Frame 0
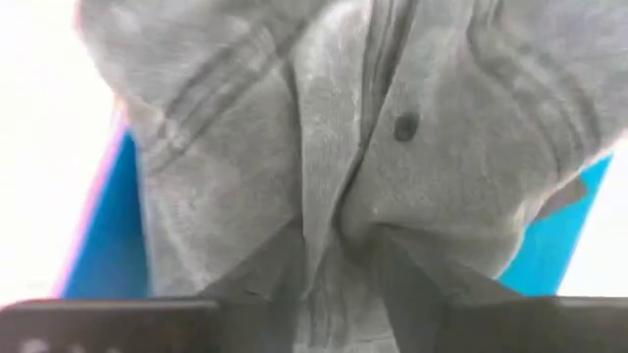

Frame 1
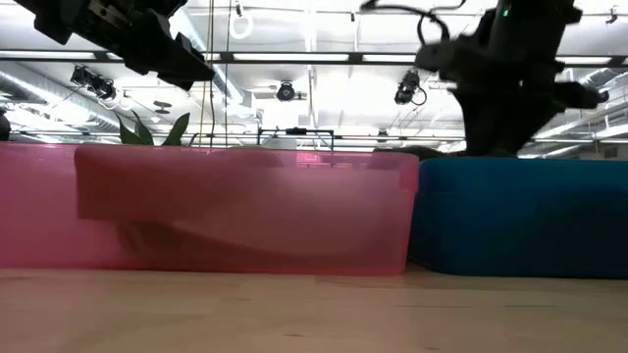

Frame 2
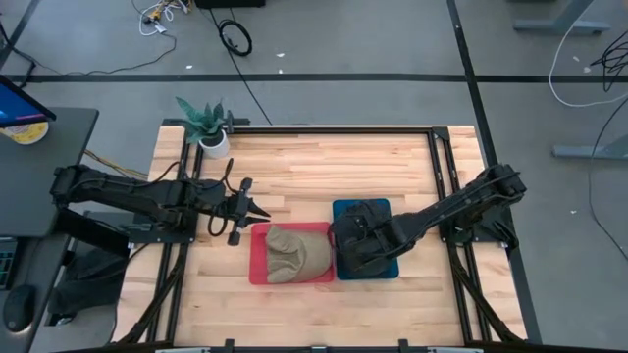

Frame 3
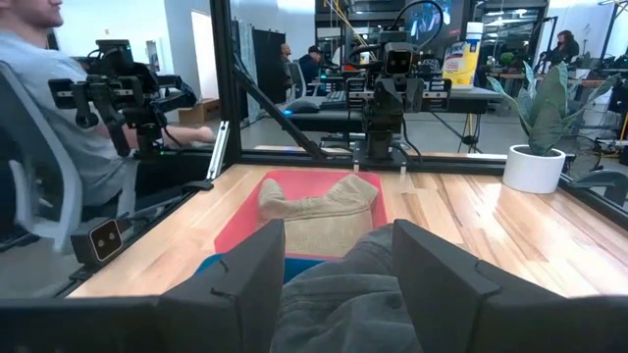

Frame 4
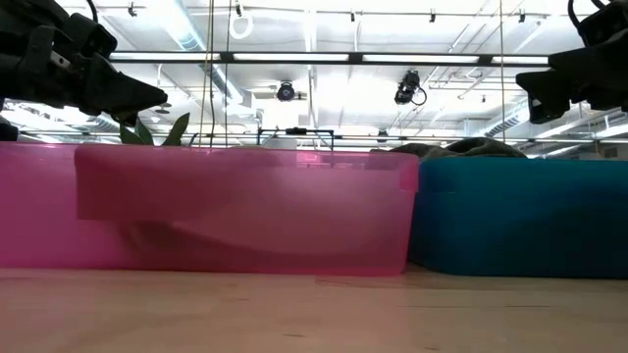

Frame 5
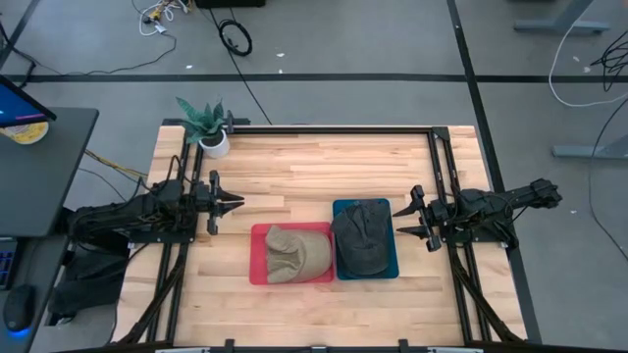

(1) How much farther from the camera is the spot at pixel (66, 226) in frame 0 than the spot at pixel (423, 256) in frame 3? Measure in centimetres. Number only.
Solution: 11.1
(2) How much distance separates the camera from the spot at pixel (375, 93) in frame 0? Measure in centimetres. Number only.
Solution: 9.0
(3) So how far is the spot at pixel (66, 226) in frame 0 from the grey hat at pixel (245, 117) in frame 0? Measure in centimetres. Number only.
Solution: 16.8
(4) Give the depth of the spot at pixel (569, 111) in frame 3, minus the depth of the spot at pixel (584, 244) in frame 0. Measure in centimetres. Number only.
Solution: 43.9
